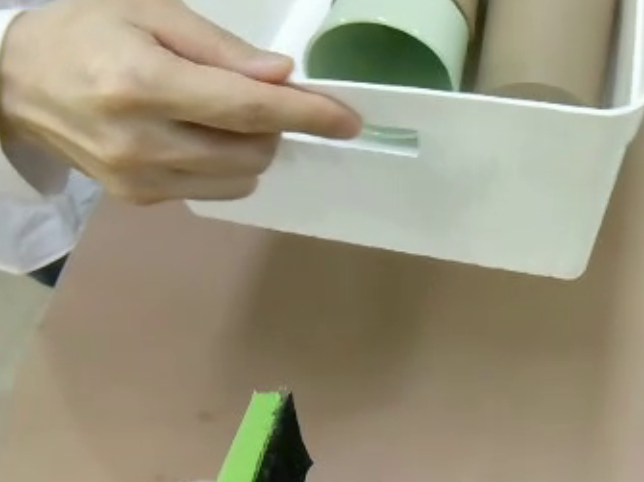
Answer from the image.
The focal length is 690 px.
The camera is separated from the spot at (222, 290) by 57 centimetres.
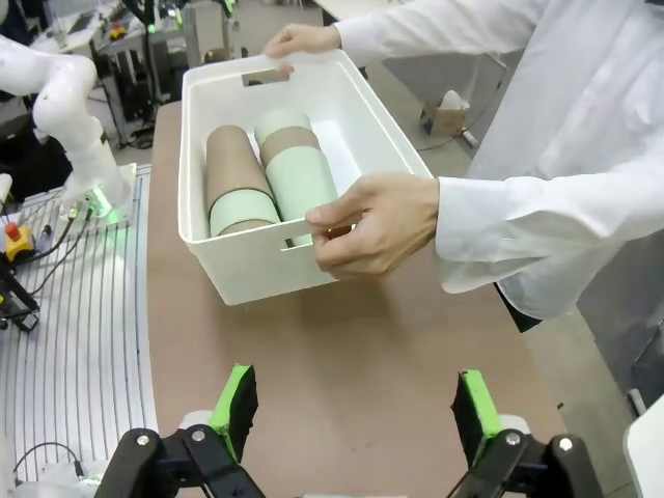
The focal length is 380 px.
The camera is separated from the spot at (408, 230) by 32 centimetres.
